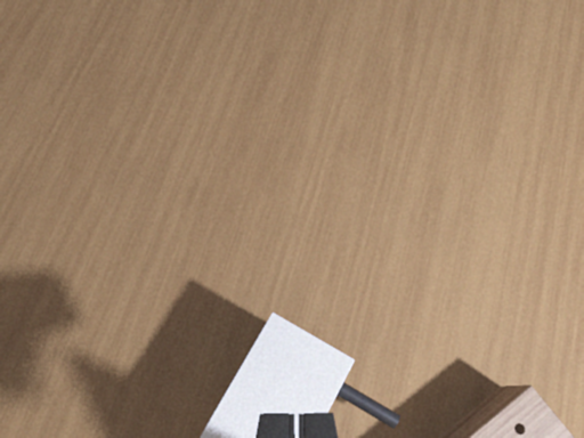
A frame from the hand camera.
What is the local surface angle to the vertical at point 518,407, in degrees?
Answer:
89 degrees
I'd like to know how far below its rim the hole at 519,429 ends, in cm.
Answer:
0.6 centimeters
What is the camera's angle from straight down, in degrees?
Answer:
19 degrees
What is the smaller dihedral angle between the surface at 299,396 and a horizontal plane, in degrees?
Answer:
0 degrees
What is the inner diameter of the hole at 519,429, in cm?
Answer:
0.5 centimeters
